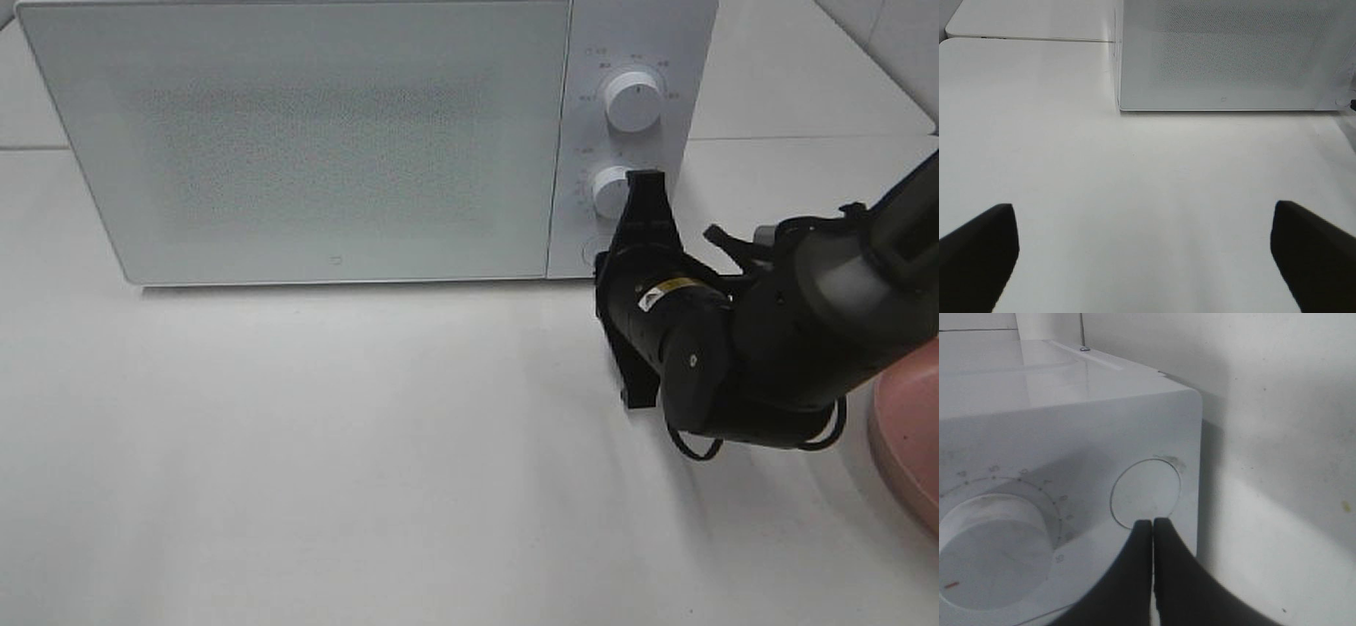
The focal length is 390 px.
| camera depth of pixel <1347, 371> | 124 mm. |
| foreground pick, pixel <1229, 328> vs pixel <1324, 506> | Pixel <1324, 506>. |
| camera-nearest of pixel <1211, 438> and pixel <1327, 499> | Pixel <1327, 499>. |
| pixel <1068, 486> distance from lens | 150 mm. |
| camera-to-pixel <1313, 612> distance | 158 mm. |
